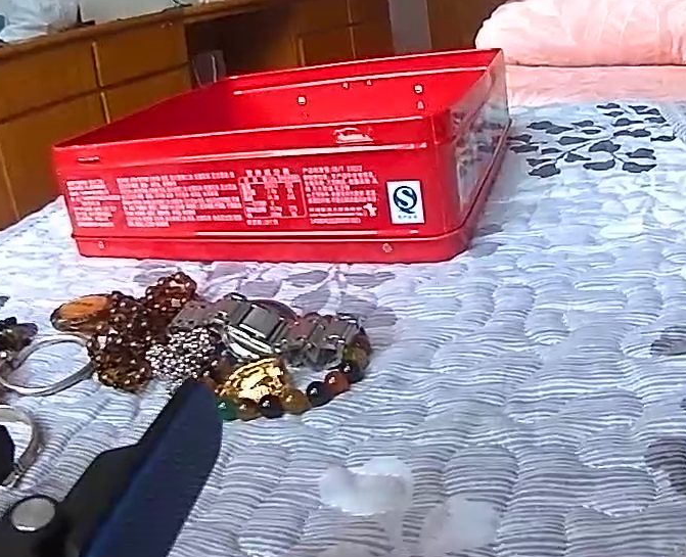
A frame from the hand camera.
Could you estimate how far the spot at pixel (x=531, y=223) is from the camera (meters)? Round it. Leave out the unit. 0.30
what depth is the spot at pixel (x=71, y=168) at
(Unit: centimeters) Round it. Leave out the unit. 34
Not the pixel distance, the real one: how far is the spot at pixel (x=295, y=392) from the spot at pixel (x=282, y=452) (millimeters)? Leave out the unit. 24
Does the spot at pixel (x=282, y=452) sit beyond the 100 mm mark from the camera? yes
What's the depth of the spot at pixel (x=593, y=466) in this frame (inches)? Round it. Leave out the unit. 6
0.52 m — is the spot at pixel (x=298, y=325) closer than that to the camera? yes
